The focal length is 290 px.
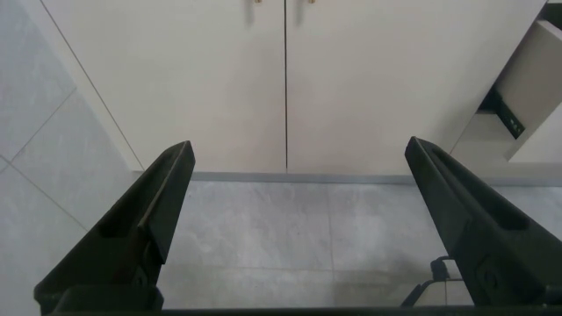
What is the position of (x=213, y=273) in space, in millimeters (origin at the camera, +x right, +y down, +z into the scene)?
(-157, 269, 681)

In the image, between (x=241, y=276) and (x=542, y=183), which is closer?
(x=241, y=276)

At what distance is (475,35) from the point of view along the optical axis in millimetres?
476

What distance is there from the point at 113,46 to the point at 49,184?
10.67 inches

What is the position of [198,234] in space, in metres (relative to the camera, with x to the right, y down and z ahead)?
(-0.209, 0.192, 0.740)

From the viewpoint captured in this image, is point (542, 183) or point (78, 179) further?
point (542, 183)

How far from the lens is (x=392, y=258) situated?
708 mm

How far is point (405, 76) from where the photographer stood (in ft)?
1.763

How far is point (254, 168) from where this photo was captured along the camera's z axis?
2.450 feet

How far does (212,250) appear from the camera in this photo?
2.344 feet

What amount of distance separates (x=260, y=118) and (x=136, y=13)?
0.945ft

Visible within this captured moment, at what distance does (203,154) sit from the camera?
2.316 ft

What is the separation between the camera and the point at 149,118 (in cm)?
62.0

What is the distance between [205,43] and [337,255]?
1.840 ft

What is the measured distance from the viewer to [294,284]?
0.665 m

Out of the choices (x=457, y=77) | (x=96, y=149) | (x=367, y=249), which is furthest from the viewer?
(x=367, y=249)

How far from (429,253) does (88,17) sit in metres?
0.865
